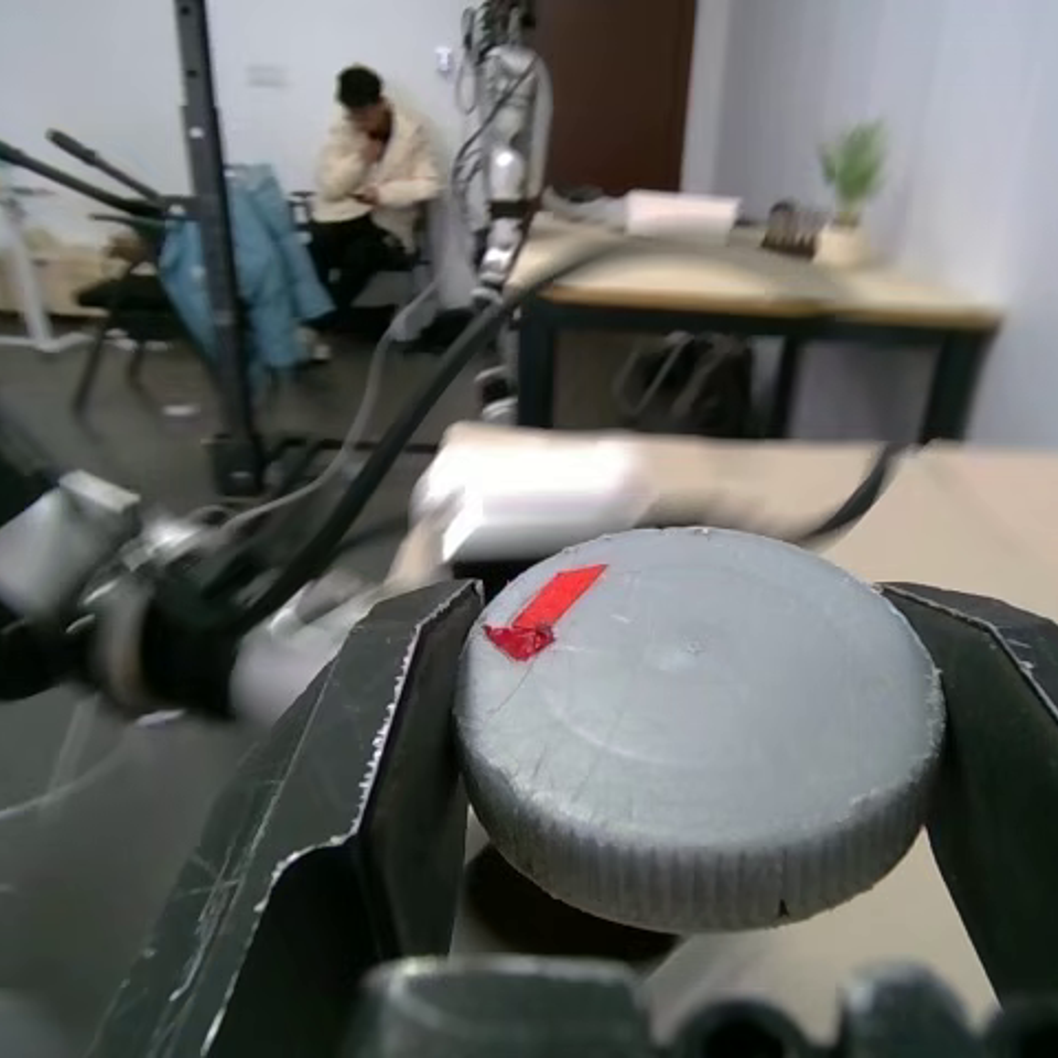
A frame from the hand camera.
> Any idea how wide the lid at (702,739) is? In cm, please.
Just about 4.4 cm.
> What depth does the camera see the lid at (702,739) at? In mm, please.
Roughly 78 mm from the viewpoint.
